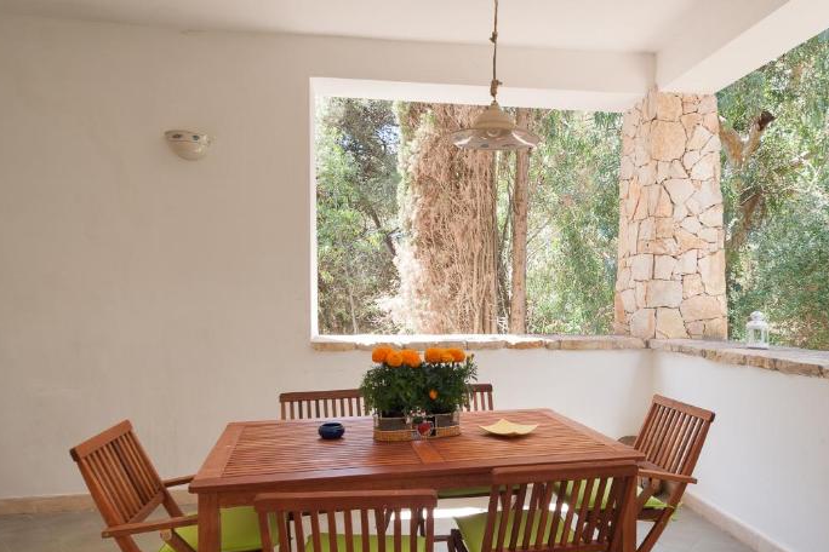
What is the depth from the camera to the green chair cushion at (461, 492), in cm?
260.2
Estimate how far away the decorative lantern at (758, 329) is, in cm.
356.2
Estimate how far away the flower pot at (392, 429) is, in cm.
239.1
